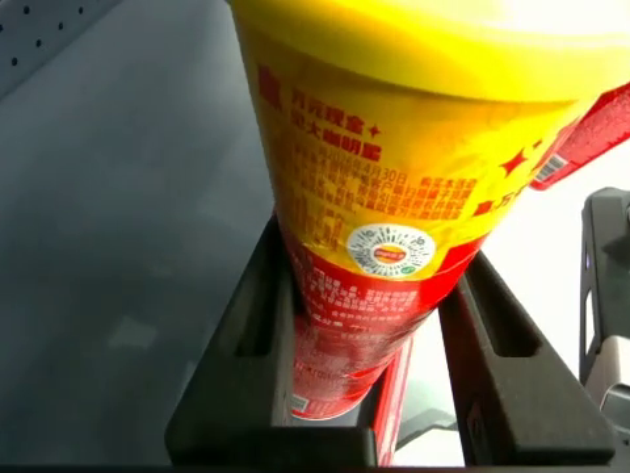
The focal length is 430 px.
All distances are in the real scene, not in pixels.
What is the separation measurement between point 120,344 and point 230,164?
138 millimetres

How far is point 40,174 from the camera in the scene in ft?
0.903

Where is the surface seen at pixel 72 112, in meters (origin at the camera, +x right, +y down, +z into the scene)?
(-0.170, -0.087, 0.310)

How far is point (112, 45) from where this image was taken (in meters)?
0.361

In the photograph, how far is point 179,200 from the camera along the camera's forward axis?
0.280 m

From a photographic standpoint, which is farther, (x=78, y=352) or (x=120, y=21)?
(x=120, y=21)

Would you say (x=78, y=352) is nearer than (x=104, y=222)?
Yes

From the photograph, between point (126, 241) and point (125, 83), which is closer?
point (126, 241)

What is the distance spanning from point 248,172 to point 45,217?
125 mm

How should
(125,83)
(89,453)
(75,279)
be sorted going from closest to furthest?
1. (89,453)
2. (75,279)
3. (125,83)

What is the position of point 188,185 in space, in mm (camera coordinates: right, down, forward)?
(-83, -33, 288)

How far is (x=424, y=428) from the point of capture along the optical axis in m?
0.950

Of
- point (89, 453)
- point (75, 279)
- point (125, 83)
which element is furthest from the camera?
point (125, 83)

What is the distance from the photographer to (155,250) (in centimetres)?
25.8

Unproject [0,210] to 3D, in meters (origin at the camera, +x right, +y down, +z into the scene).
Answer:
(-0.183, -0.015, 0.258)

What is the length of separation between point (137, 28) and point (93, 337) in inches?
11.04

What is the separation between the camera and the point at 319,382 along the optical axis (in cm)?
13.4

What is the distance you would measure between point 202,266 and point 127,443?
3.85 inches

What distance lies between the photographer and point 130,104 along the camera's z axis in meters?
0.324

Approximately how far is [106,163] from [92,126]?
0.121 feet

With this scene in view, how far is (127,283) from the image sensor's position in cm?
24.4

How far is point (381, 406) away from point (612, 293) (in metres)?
0.347

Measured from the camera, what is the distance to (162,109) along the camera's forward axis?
0.325 meters
